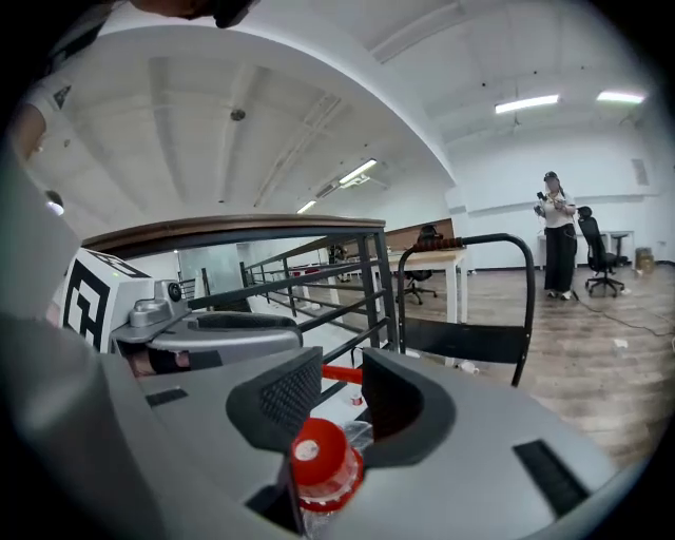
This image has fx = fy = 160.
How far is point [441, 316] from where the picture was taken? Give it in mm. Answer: 1649
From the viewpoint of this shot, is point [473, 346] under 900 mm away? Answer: yes
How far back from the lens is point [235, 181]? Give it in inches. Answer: 154.4
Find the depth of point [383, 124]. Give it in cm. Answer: 253.7
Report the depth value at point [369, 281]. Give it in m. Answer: 1.032
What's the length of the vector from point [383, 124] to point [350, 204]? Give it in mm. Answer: 3276
